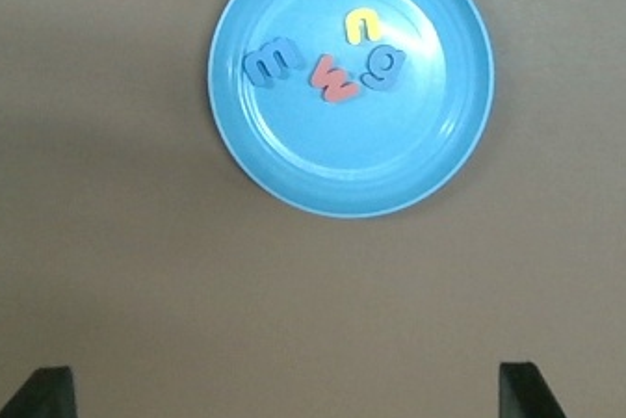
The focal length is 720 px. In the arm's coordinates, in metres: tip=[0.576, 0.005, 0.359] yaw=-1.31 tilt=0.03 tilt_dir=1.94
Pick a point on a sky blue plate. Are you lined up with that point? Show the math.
Sky blue plate: at (355, 114)
Spot straight below the gripper: (334, 136)
Offset right in the picture ≈ 0.016 m
Offset up in the picture ≈ 0.016 m
Picture right, in the arm's axes = (cos(yaw), sin(yaw)) = (cos(-1.31), sin(-1.31)) = (0.258, -0.966)
Picture up, in the arm's axes = (-sin(yaw), cos(yaw)) = (0.966, 0.258)
Move = offset right × picture right + offset up × picture up = 0.016 × (0.258, -0.966) + 0.016 × (0.966, 0.258) = (0.020, -0.011) m
Target = tip + move = (0.576, 0.005) + (0.020, -0.011) = (0.596, -0.006) m
Distance to move = √(0.020² + (-0.011)²) = 0.023 m
Lined up (within 0.02 m)? 0.023 ≥ 0.02, so no
